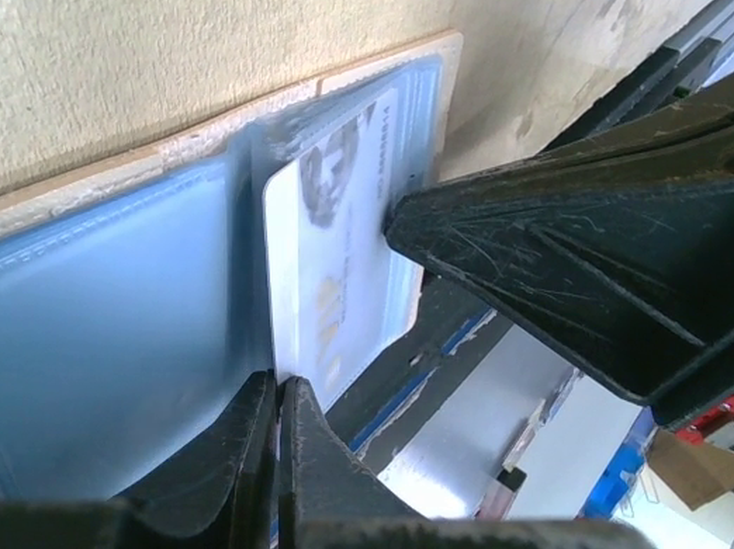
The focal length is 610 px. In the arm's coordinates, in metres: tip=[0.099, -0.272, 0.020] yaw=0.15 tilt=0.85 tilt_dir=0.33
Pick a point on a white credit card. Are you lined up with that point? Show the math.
White credit card: pixel (325, 277)
Where the gripper would land if it went straight down: (242, 359)
Gap right in the image ≈ 0.020 m
Gap up in the image ≈ 0.020 m
Image right, in the arm's axes = (cos(yaw), sin(yaw)) = (cos(0.15), sin(0.15)) = (0.989, 0.149)
Image up, in the arm's axes = (-sin(yaw), cos(yaw)) = (-0.149, 0.989)
Move = gap right × image right + gap up × image up = 0.020 × (0.989, 0.149) + 0.020 × (-0.149, 0.989) = (0.017, 0.023) m
Target = tip + move = (0.099, -0.272) + (0.017, 0.023) = (0.116, -0.249) m
Distance to move = √(0.017² + 0.023²) = 0.029 m
Lined up (within 0.02 m)? 0.029 ≥ 0.02, so no
